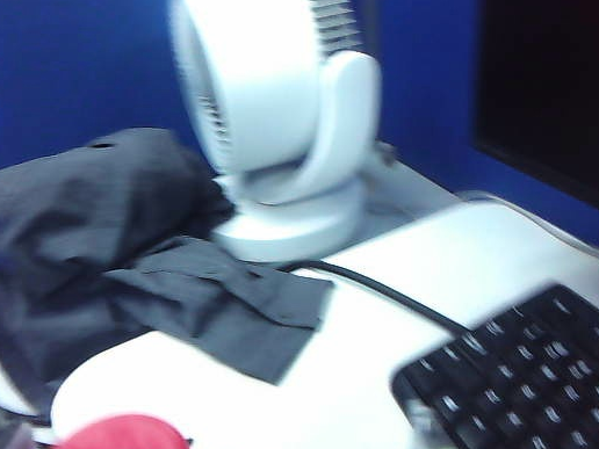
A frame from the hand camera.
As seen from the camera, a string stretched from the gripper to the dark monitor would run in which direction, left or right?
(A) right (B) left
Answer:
A
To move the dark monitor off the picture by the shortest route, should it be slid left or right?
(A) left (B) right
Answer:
B
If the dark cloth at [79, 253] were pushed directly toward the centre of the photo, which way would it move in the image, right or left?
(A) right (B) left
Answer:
A
